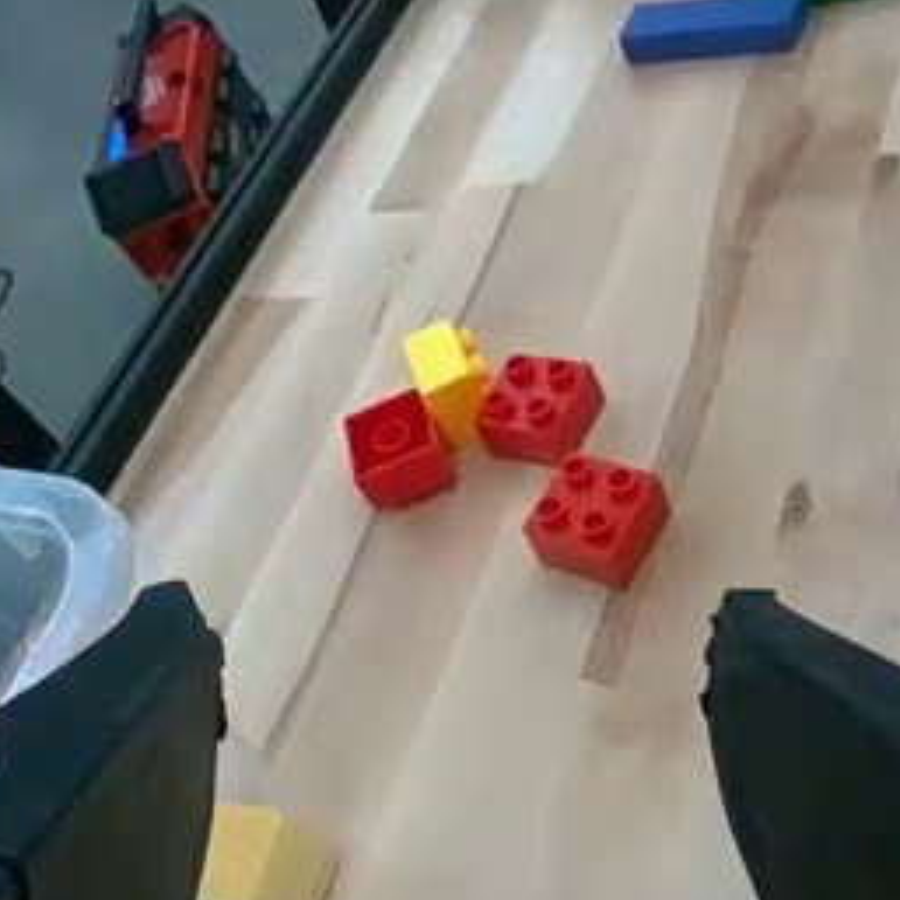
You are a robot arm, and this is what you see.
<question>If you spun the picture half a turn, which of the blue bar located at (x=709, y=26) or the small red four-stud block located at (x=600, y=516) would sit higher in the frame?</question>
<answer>The small red four-stud block</answer>
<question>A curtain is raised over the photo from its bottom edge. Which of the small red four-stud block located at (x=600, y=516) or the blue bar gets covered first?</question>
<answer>The small red four-stud block</answer>
